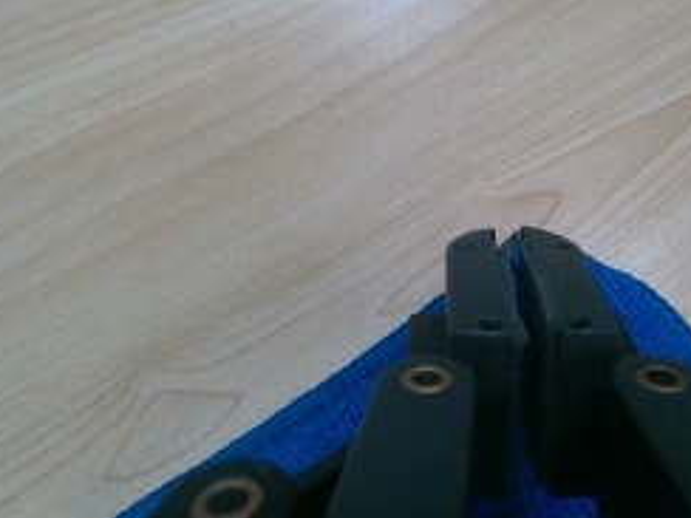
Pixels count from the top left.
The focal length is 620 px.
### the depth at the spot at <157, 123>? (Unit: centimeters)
The camera is 18.5 centimeters from the spot at <157, 123>.

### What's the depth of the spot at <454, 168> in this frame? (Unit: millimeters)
Depth: 173 millimeters.

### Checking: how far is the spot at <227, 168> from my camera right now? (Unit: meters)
0.177 meters.

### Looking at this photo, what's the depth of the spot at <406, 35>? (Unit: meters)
0.197 meters.

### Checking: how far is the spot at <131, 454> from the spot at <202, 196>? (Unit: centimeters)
roughly 6.7 centimeters

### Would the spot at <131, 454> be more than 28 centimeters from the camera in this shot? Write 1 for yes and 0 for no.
0

